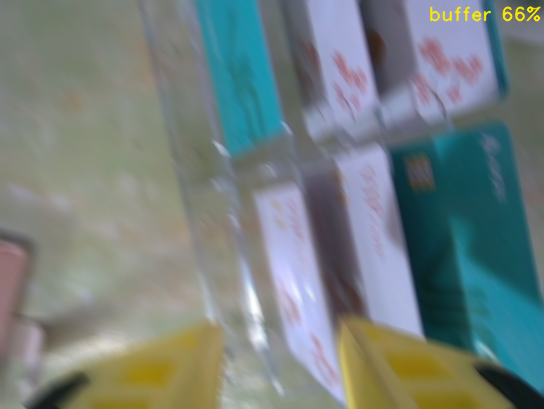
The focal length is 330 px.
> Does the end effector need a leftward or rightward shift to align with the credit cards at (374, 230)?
right
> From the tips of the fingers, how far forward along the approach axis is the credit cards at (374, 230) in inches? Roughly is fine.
1
